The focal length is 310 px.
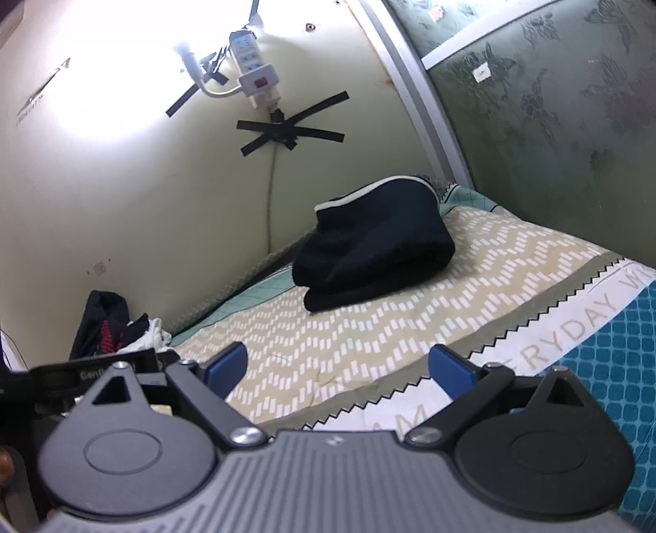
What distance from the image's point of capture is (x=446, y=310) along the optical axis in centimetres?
26.0

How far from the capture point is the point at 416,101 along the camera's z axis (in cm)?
52.5

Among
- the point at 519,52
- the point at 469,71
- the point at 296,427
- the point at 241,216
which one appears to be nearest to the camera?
the point at 296,427

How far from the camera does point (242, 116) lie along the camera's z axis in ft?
1.728

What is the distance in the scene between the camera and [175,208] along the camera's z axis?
556 millimetres

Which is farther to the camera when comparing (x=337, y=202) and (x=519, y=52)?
(x=337, y=202)

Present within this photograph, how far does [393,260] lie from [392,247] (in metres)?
0.014

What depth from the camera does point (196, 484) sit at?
0.040 metres

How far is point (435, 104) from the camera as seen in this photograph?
1.557 feet

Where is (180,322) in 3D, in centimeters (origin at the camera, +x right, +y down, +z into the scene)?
(-33.0, 9.7, 58.2)

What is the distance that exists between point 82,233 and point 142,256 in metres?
0.178

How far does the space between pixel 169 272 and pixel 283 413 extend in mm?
494

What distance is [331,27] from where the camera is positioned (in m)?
0.492

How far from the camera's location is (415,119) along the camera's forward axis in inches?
22.36

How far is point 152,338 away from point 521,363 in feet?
1.724

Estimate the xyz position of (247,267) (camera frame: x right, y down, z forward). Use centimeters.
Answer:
(-18.6, -2.0, 61.9)

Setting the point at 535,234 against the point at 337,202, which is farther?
the point at 337,202

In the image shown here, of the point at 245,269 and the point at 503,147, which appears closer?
the point at 503,147

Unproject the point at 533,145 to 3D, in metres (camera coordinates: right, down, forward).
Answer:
(0.272, -0.182, 0.331)

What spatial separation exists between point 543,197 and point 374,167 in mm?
348

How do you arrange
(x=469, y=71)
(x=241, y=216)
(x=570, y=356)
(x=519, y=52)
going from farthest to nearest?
(x=241, y=216), (x=469, y=71), (x=519, y=52), (x=570, y=356)

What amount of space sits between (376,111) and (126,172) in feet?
1.790

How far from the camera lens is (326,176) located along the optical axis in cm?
59.5
